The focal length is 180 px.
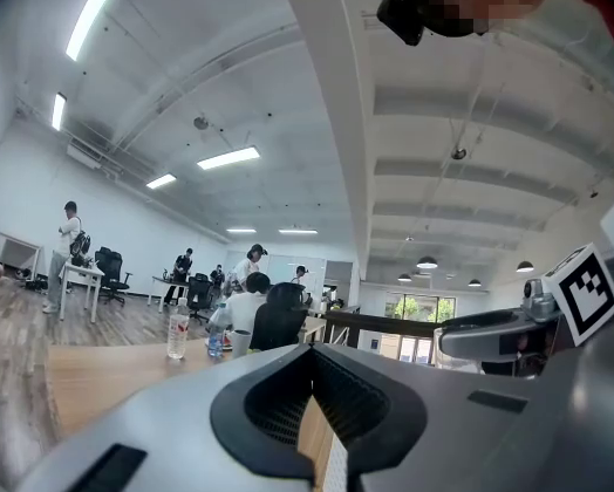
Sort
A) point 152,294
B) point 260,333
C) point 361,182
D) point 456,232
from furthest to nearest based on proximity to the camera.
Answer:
point 456,232 → point 152,294 → point 361,182 → point 260,333

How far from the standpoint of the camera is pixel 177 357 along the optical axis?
0.496m

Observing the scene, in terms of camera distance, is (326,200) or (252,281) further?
(326,200)

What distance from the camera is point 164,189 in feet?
14.051

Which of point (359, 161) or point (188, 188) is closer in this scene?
point (359, 161)

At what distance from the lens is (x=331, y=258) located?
223.74 inches

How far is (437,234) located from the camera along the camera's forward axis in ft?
16.681

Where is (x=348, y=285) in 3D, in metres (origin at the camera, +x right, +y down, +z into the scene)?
(1.283, 1.205, 5.280)

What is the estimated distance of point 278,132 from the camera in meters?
2.852

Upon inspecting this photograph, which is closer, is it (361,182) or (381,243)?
(361,182)

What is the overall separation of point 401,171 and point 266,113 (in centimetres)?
266.3

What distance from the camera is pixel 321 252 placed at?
19.095ft

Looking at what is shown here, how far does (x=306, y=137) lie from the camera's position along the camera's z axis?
289.6cm

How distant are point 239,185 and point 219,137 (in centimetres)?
167.3

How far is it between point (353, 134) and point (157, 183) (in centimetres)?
428.1

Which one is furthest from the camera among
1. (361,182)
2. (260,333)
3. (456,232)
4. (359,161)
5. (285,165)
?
(456,232)

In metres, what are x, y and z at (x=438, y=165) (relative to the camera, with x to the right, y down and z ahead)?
(2.560, -1.617, 2.862)

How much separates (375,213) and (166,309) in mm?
6030

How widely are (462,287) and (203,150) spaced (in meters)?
8.862

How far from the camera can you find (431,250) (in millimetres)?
5588

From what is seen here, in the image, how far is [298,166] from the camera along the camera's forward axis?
3.659 m

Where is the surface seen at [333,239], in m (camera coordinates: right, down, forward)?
(0.879, -0.222, 5.882)

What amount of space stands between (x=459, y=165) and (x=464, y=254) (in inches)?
174.43
